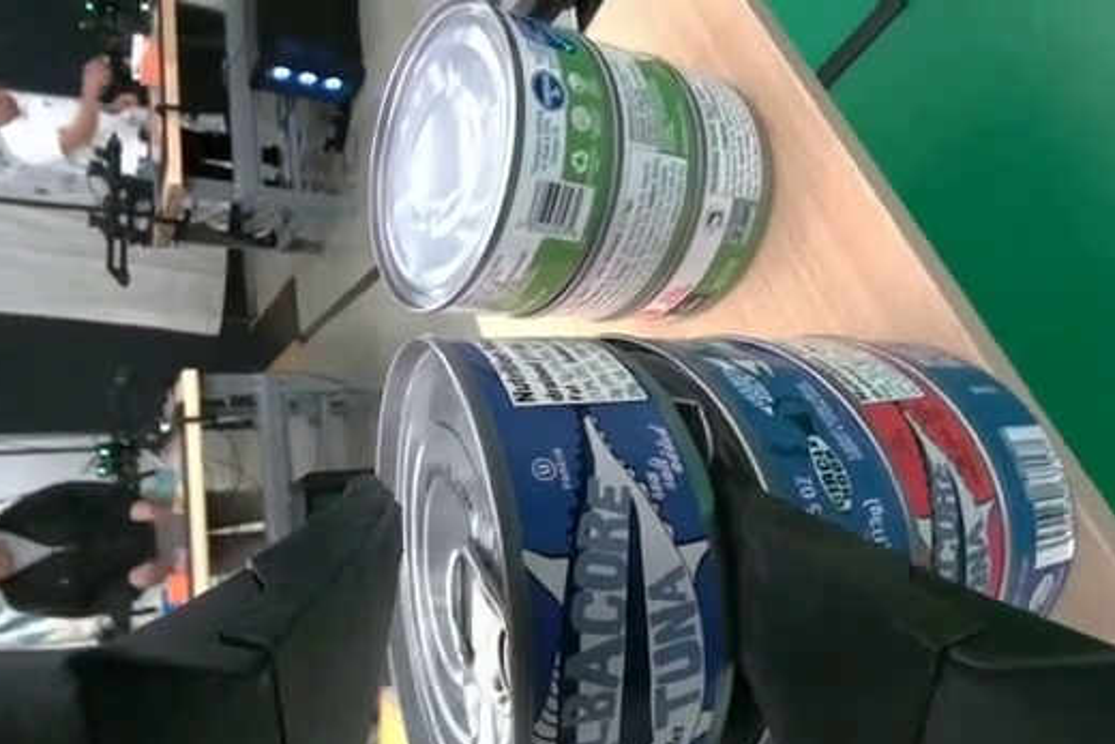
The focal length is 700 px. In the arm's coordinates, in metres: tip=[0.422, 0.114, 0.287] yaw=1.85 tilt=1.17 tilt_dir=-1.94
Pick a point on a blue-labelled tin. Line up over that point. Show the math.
Blue-labelled tin: at (1021, 451)
Spot straight below the gripper: (551, 513)
Offset right in the image ≈ 0.024 m
Offset up in the image ≈ 0.013 m
Image right, in the arm's axes = (cos(yaw), sin(yaw)) = (cos(1.85), sin(1.85)) = (-0.276, 0.961)
Image up, in the arm's axes = (-sin(yaw), cos(yaw)) = (-0.961, -0.276)
Move = offset right · image right + offset up · image up = 0.024 · (-0.276, 0.961) + 0.013 · (-0.961, -0.276) = (-0.019, 0.019) m
New position = tip + move = (0.422, 0.114) + (-0.019, 0.019) = (0.403, 0.133) m
Length of the move = √((-0.019)² + 0.019²) = 0.027 m
Lined up already (within 0.02 m)? 0.027 ≥ 0.02, so no
